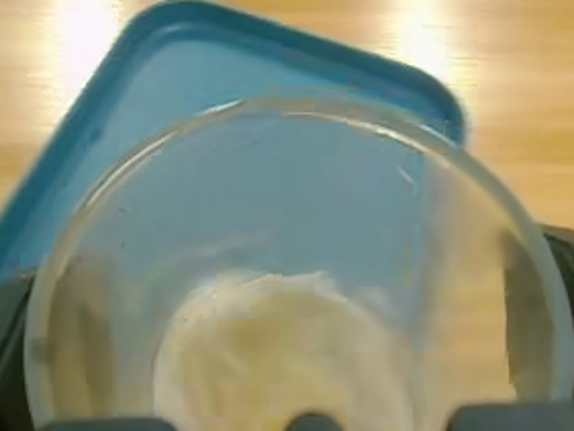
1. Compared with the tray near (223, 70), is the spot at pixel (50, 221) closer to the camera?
Yes.
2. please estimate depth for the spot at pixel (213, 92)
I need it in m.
Roughly 0.302 metres.
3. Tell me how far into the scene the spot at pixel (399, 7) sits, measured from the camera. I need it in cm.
Roughly 35.4 centimetres.
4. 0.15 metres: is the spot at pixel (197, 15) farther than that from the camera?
Yes.
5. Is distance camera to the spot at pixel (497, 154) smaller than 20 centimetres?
No.
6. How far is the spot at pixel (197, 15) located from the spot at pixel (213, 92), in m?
Roughly 0.045 metres.
